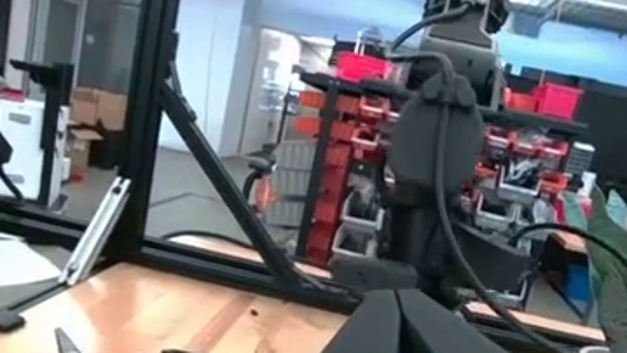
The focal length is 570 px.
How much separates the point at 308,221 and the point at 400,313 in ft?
7.987

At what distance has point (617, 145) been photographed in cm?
368.3

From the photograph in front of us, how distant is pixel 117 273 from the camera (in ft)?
2.252

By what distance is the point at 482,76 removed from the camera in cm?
43.8

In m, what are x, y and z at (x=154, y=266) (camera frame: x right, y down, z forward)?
(-0.203, 0.116, 0.727)

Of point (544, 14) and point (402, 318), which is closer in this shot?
point (402, 318)

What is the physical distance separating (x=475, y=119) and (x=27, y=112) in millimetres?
2905

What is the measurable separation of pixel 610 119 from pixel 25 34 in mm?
4248

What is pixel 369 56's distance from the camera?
2.359 metres

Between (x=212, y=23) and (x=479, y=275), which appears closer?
(x=479, y=275)

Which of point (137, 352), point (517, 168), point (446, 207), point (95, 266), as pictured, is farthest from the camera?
point (517, 168)

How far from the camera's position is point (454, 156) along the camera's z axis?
1.276 feet

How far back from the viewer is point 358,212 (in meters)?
2.471

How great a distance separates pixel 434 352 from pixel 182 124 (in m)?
0.654

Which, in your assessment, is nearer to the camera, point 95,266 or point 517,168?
point 95,266

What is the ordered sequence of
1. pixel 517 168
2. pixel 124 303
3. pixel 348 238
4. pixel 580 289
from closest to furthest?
pixel 124 303, pixel 517 168, pixel 348 238, pixel 580 289

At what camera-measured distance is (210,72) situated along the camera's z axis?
4.583 metres

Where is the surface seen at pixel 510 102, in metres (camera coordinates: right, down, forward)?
(0.746, -0.278, 2.123)

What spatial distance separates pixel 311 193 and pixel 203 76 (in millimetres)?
2393

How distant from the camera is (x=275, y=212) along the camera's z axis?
2.692 meters

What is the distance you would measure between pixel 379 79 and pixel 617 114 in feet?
7.469

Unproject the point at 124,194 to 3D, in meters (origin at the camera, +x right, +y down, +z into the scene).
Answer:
(-0.233, 0.024, 0.712)

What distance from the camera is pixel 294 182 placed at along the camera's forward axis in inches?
104.12
